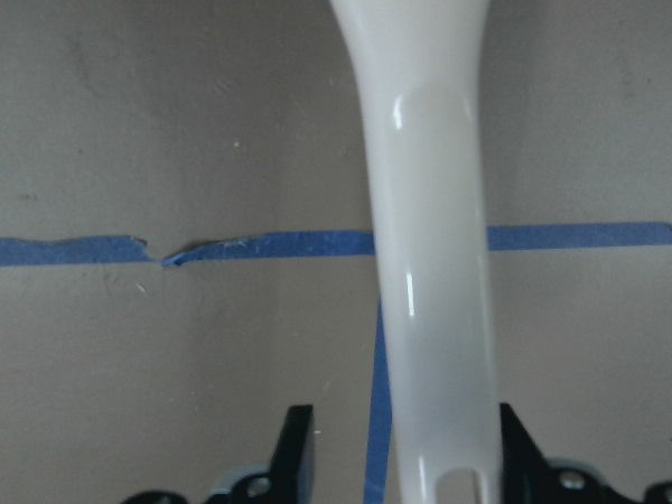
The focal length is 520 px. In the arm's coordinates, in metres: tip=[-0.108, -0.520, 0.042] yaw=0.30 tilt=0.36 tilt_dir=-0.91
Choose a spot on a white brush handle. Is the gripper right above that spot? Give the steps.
White brush handle: at (411, 28)
Where the gripper would land: (376, 346)
Error right in the image ~ -0.001 m
Error up in the image ~ 0.116 m
Image right, in the arm's axes = (cos(yaw), sin(yaw)) = (cos(0.30), sin(0.30)) = (0.955, 0.296)
Image up, in the arm's axes = (-sin(yaw), cos(yaw)) = (-0.296, 0.955)
Move = error right * image right + error up * image up = -0.001 * (0.955, 0.296) + 0.116 * (-0.296, 0.955) = (-0.035, 0.110) m
New position = tip + move = (-0.108, -0.520) + (-0.035, 0.110) = (-0.143, -0.410) m
Length of the move = sqrt((-0.035)**2 + 0.110**2) = 0.115 m
Lined up (within 0.02 m)? 0.115 >= 0.02, so no
